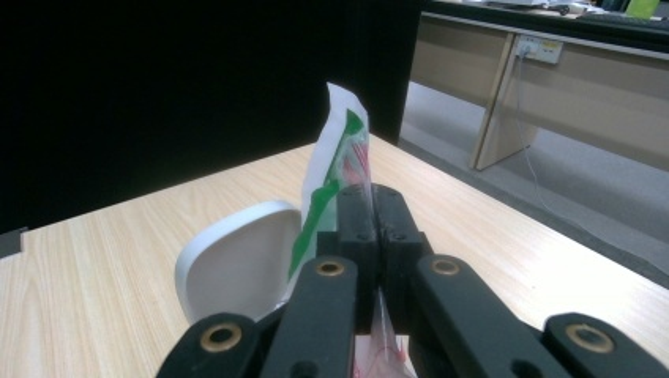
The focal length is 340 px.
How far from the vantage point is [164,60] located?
75.2 cm

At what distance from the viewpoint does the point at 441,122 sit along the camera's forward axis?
219.7 cm

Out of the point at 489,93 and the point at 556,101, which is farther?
the point at 489,93

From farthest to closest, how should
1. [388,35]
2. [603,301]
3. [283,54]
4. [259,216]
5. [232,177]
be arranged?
[388,35], [283,54], [232,177], [603,301], [259,216]

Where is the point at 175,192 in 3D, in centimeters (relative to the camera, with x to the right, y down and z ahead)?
(-21.8, 0.4, 47.3)

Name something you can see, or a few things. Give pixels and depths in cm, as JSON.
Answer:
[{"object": "white lid", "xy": [237, 266], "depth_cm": 17.0}]

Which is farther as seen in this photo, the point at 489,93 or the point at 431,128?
the point at 431,128

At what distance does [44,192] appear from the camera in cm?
69.8

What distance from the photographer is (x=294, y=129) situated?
1115 mm

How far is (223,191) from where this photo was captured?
1.578 ft

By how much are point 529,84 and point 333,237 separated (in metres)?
1.687

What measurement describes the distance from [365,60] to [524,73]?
72.2cm

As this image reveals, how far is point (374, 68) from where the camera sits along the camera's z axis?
1.338m

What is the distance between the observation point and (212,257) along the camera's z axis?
0.153 metres

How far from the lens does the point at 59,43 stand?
616 mm

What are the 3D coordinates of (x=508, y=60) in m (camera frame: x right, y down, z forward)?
(0.763, -0.565, 1.477)

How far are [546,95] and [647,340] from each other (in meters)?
1.384

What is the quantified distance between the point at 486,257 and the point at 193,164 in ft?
2.488
